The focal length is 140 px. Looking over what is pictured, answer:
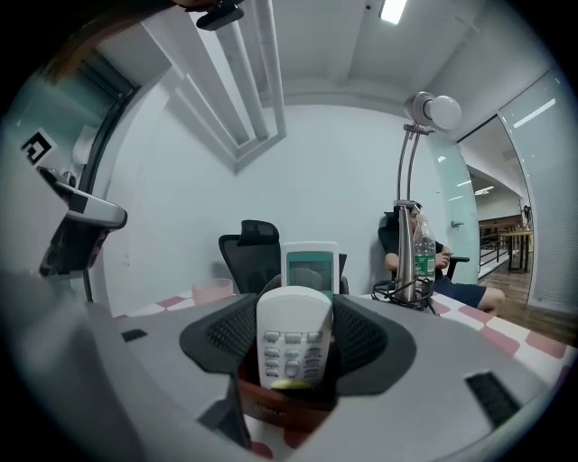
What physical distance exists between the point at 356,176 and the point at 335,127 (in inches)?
24.88

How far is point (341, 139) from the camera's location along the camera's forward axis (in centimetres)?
124.4

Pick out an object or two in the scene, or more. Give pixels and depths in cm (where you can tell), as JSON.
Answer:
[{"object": "dark container", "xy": [268, 409]}, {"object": "white remote control", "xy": [292, 351], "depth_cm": 7.7}]

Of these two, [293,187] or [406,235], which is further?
[293,187]

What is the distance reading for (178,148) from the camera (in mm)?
562

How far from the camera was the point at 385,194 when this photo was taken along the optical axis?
116.7cm

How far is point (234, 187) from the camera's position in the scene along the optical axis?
4.093 ft

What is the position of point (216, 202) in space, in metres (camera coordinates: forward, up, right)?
(0.973, 0.213, -0.600)

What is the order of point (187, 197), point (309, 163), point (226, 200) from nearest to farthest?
point (187, 197)
point (226, 200)
point (309, 163)

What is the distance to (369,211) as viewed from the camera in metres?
1.159

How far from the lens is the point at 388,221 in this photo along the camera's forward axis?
3.333 feet

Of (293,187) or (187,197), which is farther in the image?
(293,187)

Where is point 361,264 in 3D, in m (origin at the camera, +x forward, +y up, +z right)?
(1.120, -0.312, 0.606)

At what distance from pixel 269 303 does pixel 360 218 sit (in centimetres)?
125.1

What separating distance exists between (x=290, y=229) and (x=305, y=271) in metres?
1.060

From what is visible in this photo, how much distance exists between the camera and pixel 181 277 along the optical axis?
59.6 centimetres

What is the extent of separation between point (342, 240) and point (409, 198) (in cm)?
94.1

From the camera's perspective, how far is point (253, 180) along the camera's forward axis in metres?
1.246
